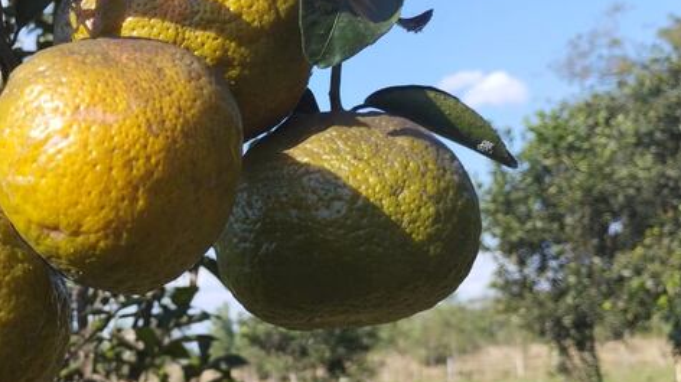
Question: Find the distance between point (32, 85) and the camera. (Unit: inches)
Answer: Maybe 12.3 inches.

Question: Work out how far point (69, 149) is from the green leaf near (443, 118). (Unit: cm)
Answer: I get 12.4 centimeters.

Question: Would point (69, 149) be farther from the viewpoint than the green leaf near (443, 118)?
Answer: No.

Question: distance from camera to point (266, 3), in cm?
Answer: Somewhere near 33.8 centimeters.

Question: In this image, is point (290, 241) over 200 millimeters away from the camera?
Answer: Yes.

